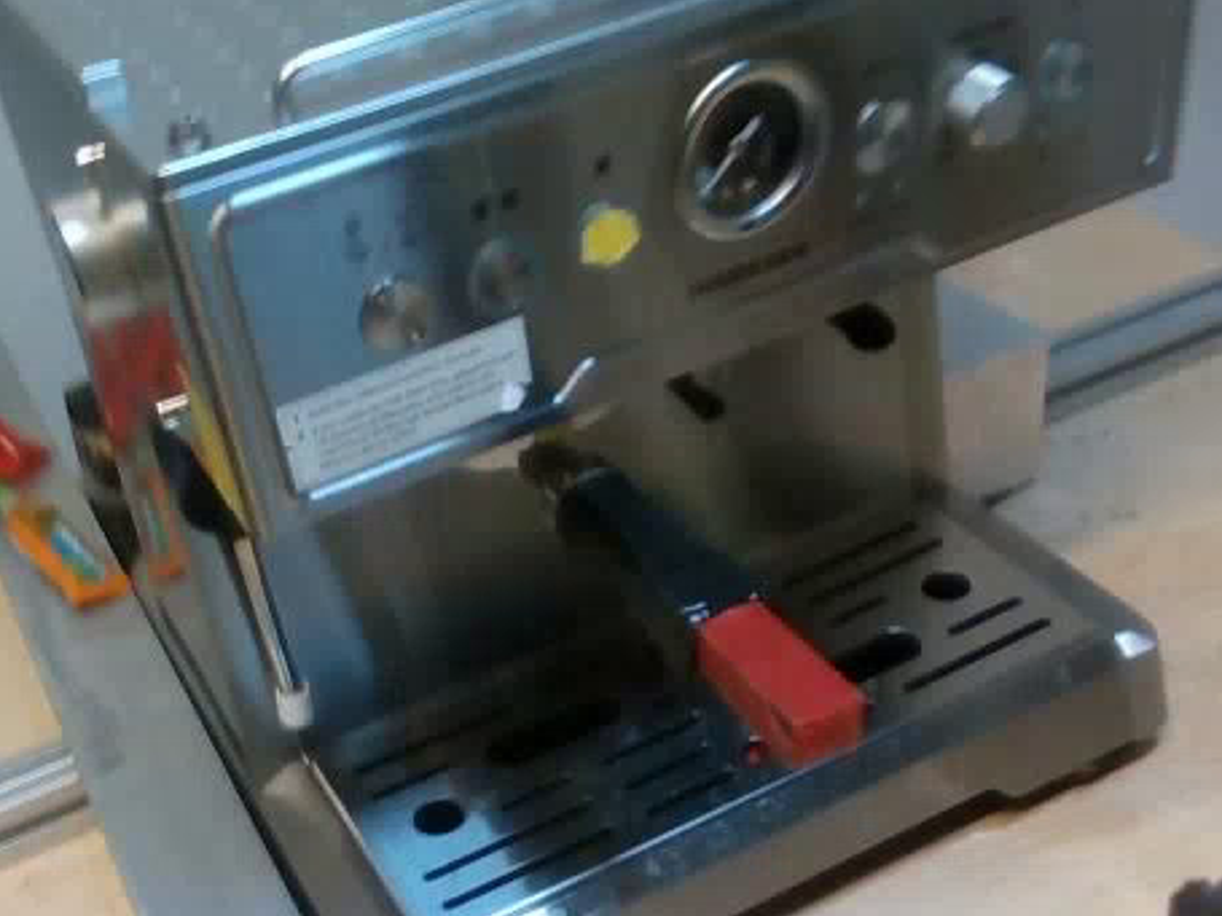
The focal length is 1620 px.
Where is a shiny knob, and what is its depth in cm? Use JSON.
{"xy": [989, 95], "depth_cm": 44.4}
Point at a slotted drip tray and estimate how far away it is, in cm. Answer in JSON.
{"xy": [500, 793], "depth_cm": 58.7}
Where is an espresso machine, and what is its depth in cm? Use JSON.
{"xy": [589, 597], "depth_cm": 64.2}
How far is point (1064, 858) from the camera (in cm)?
60.0
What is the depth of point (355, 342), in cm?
40.3
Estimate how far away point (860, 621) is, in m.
0.63
